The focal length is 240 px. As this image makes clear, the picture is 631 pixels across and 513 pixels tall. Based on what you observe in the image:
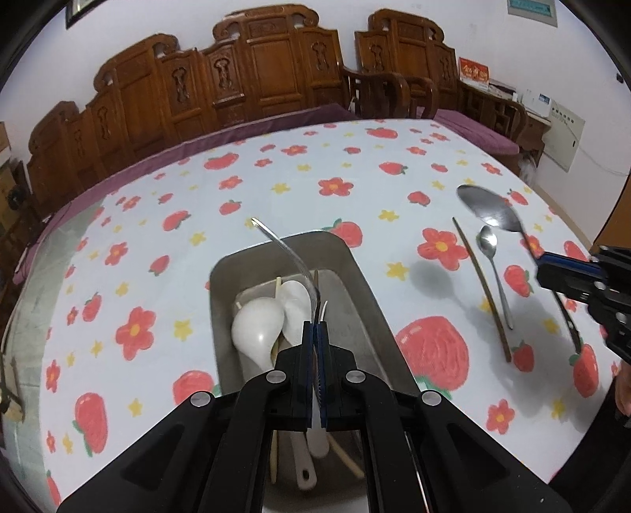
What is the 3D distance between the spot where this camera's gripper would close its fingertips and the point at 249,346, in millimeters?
78

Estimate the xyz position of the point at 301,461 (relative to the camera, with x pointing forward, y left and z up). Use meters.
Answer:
(0.142, 0.010, -0.148)

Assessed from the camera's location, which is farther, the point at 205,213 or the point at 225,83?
the point at 225,83

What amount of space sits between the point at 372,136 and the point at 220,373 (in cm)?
54.9

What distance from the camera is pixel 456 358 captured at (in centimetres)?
18.5

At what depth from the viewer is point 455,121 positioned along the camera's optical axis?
89.2 centimetres

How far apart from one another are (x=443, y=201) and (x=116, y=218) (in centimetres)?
62.4

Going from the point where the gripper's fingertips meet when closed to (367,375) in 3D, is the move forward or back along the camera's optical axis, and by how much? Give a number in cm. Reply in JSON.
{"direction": "back", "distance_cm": 5.1}

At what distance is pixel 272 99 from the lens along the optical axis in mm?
961

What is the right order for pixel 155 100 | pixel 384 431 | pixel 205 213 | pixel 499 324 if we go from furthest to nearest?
1. pixel 155 100
2. pixel 205 213
3. pixel 499 324
4. pixel 384 431

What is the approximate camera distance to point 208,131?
96.9cm

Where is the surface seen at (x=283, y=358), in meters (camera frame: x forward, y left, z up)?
(0.097, 0.013, -0.038)

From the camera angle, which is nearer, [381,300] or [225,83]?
[381,300]

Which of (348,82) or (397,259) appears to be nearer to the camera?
(397,259)

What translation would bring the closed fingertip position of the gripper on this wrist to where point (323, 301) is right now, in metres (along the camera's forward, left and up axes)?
(0.103, -0.009, 0.003)

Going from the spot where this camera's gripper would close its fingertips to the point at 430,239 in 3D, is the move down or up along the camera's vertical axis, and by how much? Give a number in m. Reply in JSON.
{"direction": "up", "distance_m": 0.071}

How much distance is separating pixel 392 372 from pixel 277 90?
1.242m

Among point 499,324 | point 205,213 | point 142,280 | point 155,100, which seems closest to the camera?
point 499,324

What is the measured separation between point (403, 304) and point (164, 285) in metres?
0.277

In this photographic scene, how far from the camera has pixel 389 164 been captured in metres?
0.401

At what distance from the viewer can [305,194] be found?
1.149 ft

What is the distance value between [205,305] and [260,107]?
1.109 m

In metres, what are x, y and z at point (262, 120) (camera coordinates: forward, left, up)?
(0.966, 0.249, 0.692)

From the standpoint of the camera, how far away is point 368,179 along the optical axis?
0.369 m

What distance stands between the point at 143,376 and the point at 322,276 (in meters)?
0.223

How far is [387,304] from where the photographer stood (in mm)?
228

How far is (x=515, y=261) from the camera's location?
24.6 centimetres
